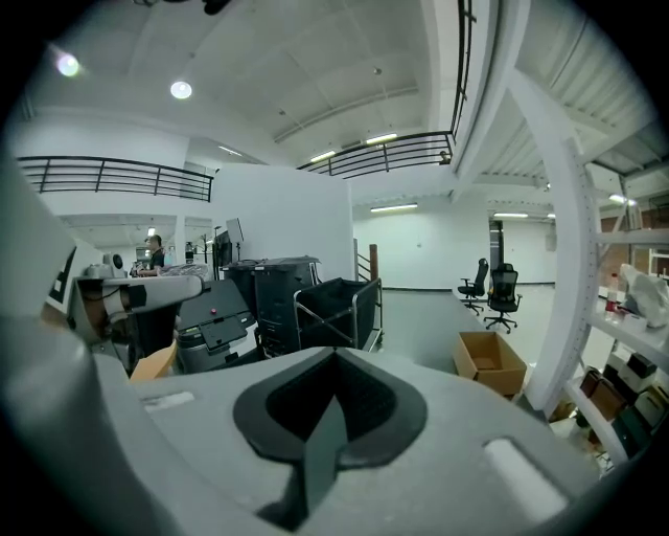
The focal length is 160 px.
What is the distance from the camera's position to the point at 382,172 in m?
3.030

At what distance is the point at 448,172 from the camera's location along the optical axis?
7.859 ft

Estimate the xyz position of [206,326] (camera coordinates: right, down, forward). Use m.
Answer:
(-0.748, 0.325, 0.739)

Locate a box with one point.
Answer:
(490, 363)

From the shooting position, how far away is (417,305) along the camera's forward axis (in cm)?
293.3

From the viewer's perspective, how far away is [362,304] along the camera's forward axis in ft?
3.666

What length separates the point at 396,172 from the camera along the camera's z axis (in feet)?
9.418

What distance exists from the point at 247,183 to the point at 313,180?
1473 mm

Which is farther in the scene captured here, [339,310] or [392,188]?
[392,188]

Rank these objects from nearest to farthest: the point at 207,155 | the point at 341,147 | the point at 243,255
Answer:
the point at 243,255 → the point at 207,155 → the point at 341,147

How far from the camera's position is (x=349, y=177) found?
3.356 m

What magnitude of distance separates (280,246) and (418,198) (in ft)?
12.184

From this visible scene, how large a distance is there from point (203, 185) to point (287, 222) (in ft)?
12.661

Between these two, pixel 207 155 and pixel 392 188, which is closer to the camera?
pixel 392 188

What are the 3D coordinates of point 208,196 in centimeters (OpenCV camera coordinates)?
(-338.7, -195.5, 332.7)

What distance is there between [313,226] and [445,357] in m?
2.132

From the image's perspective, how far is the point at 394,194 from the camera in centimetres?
312.9

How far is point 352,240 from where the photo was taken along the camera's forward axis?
1.903 metres
